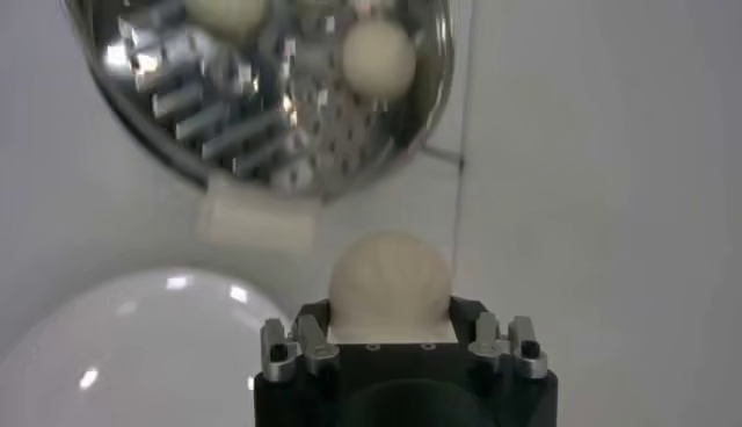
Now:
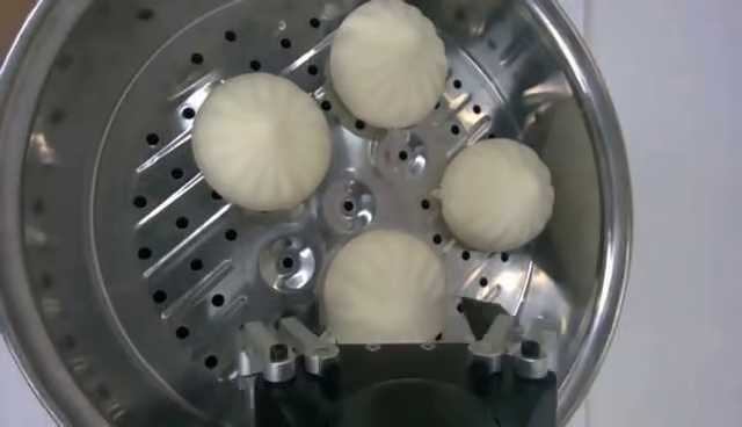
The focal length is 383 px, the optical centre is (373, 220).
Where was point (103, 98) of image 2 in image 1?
out of view
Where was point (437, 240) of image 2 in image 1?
[337, 89]
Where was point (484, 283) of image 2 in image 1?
[369, 123]
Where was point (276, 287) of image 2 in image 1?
[222, 85]
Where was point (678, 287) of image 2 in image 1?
[524, 202]
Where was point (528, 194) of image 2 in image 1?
[396, 50]
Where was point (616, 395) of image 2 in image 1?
[471, 270]
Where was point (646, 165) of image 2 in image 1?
[507, 108]
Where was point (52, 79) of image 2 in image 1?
out of view
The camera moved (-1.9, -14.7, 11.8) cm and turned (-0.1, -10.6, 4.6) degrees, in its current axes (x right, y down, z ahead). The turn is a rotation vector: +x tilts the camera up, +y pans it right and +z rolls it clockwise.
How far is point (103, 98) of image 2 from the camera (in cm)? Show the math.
In image 1: out of view, so can't triangulate
Depth ≈ 19.6 cm
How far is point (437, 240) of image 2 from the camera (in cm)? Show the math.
In image 1: (337, 89)
Lens distortion: small
With the camera's turn undone = (337, 89) rotated by (0.1, 10.6, -4.6) degrees = (398, 89)
Parallax in y = 89 - 240 = -151 px
Pixels from centre = 89 - 220 = -131 px
Depth = (focal length · move down - pixels from centre · move ahead) / parallax = (383 · (-14.7) - (-131) · 11.8) / (-151) = (-5630.1 - (-1545.8)) / (-151) = -4084.3 / (-151) = 27.0 cm
